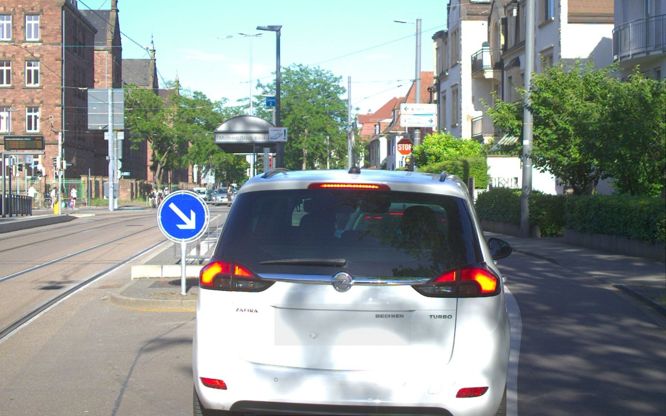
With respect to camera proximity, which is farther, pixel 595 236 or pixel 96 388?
pixel 595 236

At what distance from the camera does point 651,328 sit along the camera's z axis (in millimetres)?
13599

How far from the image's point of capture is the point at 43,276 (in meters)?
20.2

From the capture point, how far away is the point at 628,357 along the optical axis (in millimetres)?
11359

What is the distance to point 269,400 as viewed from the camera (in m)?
6.20

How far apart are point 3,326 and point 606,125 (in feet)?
66.5

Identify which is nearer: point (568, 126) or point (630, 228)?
point (630, 228)

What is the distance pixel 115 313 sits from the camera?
14453 mm

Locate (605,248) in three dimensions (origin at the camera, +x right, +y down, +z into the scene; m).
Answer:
(6.51, 1.05, 28.16)

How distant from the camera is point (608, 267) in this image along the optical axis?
2336 centimetres

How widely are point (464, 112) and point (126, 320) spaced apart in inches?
2286

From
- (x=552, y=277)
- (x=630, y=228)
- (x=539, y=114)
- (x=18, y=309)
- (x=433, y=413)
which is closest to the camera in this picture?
(x=433, y=413)

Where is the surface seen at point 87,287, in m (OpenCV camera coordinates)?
(-3.66, 1.25, 17.87)

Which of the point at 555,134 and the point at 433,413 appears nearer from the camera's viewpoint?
the point at 433,413

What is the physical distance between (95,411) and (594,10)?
44472mm

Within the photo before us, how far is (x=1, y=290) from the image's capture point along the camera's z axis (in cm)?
1738

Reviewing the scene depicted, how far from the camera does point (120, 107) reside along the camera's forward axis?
69.7m

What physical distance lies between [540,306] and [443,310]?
983cm

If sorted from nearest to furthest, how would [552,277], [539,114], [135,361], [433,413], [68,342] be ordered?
[433,413] < [135,361] < [68,342] < [552,277] < [539,114]

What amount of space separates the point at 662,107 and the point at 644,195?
2561 millimetres

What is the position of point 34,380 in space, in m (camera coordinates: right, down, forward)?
(-2.32, 1.38, 9.33)

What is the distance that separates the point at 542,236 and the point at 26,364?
2569 centimetres

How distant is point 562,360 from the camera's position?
36.0 feet
